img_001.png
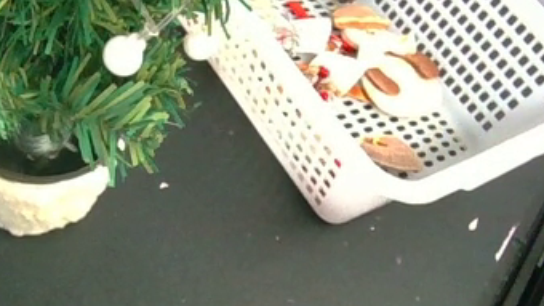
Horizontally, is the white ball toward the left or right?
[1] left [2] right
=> 1
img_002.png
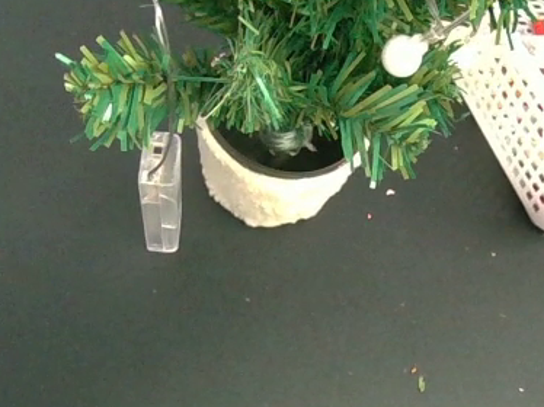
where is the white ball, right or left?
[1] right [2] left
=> 1
